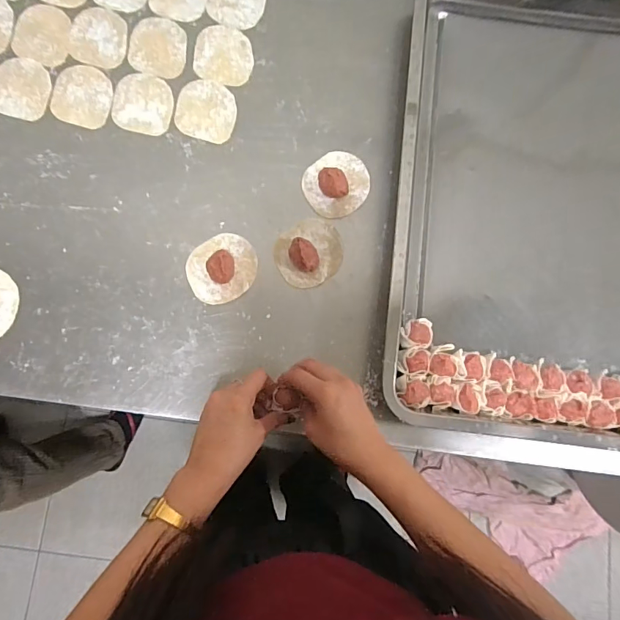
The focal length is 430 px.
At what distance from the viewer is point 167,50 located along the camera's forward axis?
56.3 centimetres

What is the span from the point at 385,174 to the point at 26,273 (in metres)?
0.449

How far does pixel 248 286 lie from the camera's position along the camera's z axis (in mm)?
509

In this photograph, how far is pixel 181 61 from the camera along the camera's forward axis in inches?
22.12

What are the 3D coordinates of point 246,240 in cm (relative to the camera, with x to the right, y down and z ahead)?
(-7.9, -8.2, 52.1)

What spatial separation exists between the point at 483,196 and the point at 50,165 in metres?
0.534

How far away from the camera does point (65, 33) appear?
1.812 feet

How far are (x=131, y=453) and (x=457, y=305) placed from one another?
1.009 meters

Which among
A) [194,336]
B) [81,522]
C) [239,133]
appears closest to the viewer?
[194,336]

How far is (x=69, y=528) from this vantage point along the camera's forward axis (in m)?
1.093

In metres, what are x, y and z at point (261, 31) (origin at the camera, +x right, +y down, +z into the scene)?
(-0.068, -0.360, 0.581)

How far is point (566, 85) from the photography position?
0.635 m

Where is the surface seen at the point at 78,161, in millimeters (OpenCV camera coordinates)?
(-289, -182, 524)

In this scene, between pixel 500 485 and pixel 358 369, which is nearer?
pixel 358 369

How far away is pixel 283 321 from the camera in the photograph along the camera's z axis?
0.506 meters

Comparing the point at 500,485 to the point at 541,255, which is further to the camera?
the point at 500,485

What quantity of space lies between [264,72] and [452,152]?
259 mm

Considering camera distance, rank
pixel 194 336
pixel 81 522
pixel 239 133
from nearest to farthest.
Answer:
pixel 194 336, pixel 239 133, pixel 81 522

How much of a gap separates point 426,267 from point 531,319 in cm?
13.9

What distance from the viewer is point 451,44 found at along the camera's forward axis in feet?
1.996

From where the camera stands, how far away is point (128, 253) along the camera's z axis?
0.503 m

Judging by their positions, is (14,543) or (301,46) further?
(14,543)

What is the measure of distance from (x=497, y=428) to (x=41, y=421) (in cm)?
120.2
